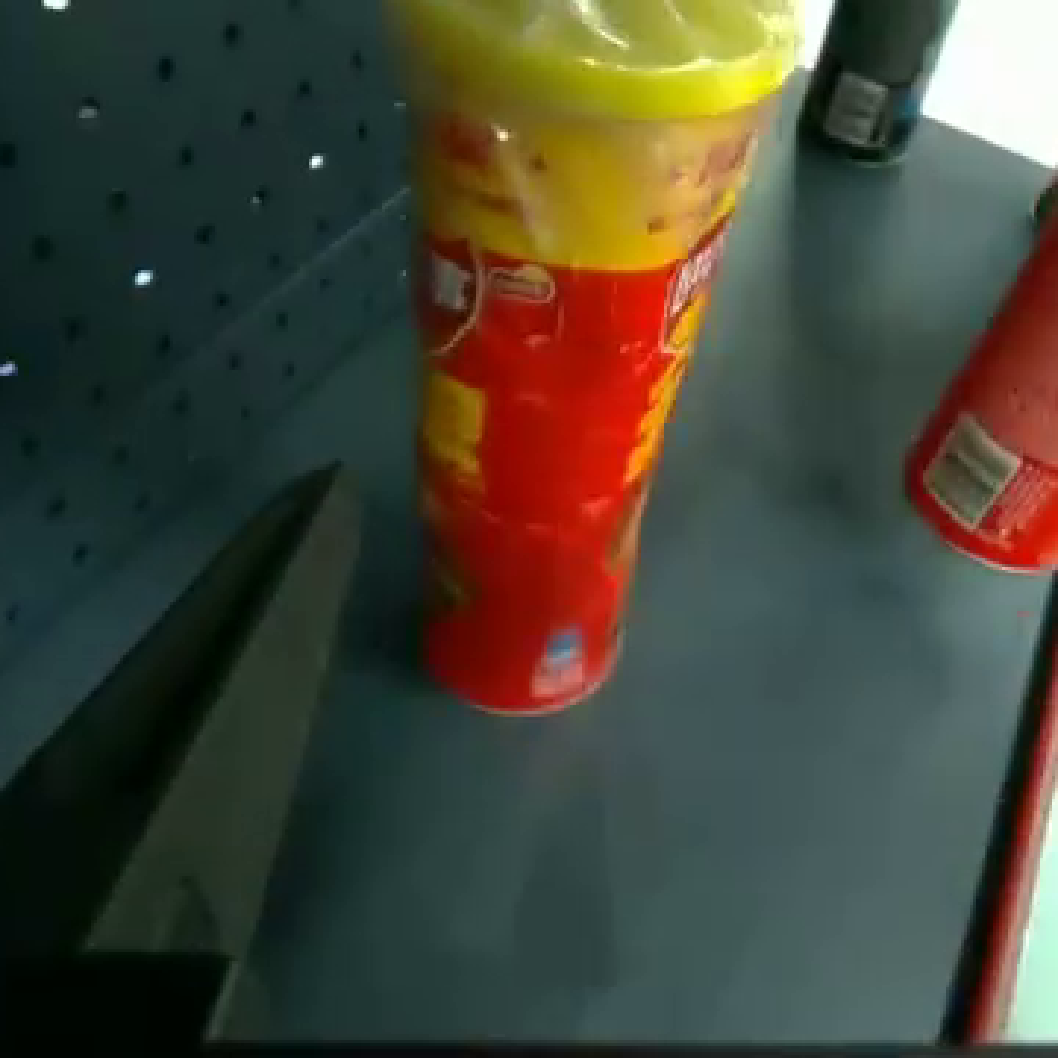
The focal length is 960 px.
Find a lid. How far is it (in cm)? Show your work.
Position in the image: (642, 60)
Endpoints: (424, 60), (792, 60)
Size in pixels = 792 − 424 = 368 px
Physical size ≈ 5.6 cm
Distance from the camera = focal length × physical size / size in pixels = 960 × 5.6 / 368 = 14.6 cm
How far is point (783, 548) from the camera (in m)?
0.34
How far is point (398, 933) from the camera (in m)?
0.24
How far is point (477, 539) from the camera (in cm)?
23.0
